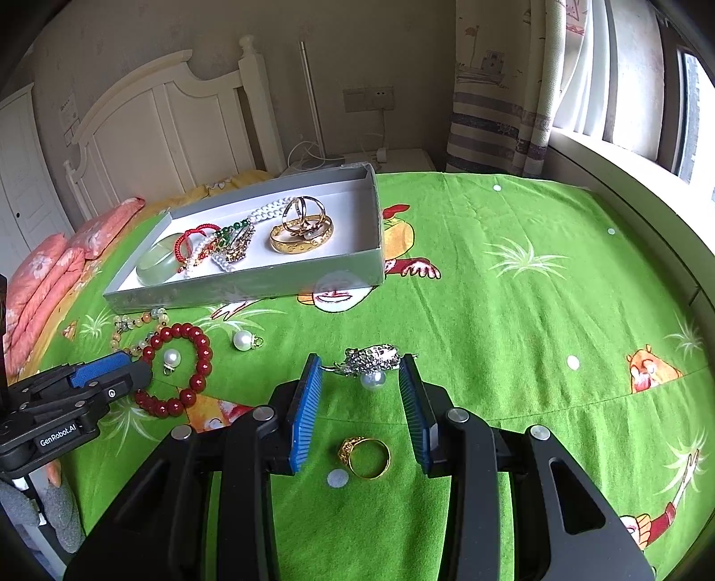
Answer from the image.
1. Need depth of the bright green cartoon-print sheet at (514, 313) from the camera.
161 mm
2. ok so the cream panelled headboard at (170, 130) and the point at (220, 409), which one is further away from the camera in this shot
The cream panelled headboard at (170, 130)
3. Has the point at (430, 167) got more than 500 mm of space between it and the camera? True or false?
True
4. Depth to the socket panel at (369, 99), please.
780 mm
5. Which is more close to camera, the point at (296, 124) or the point at (380, 455)?
The point at (380, 455)
6. The point at (435, 524) vs the point at (402, 317): is the first one nearer the camera? True or false?
True
